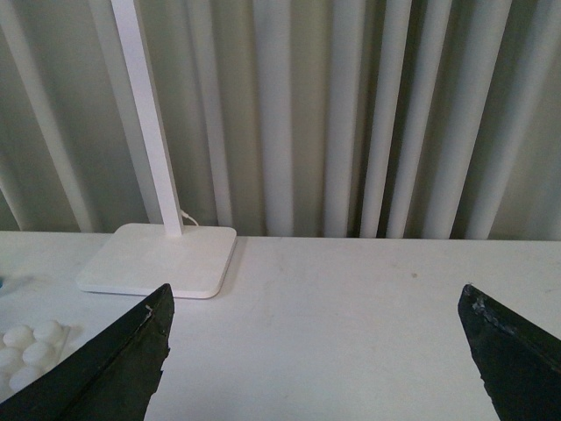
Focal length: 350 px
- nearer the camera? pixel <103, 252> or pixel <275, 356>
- Pixel <275, 356>.
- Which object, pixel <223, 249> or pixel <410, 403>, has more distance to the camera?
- Pixel <223, 249>.
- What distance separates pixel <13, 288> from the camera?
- 49.0 cm.
